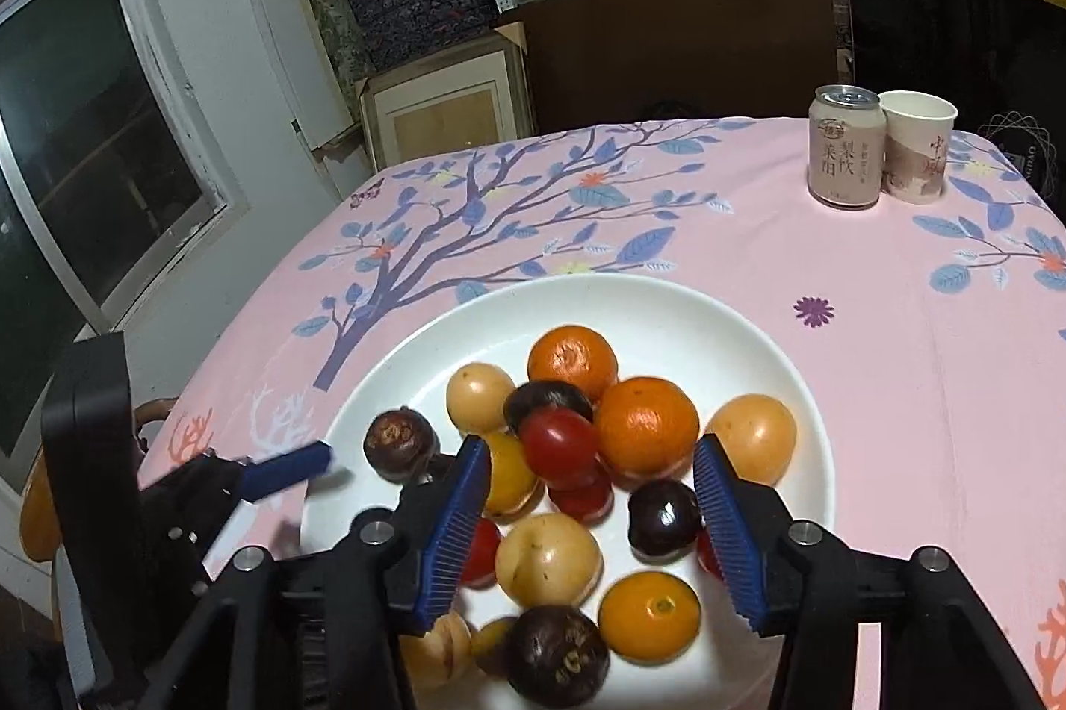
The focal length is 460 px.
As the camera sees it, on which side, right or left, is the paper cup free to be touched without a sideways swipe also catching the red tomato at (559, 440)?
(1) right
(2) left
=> (1) right
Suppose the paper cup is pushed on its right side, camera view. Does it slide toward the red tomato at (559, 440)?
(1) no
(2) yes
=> (2) yes
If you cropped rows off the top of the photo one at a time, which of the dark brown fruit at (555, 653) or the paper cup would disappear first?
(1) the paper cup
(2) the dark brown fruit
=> (1) the paper cup
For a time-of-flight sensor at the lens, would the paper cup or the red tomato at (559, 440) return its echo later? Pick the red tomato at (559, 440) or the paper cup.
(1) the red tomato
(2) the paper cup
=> (2) the paper cup
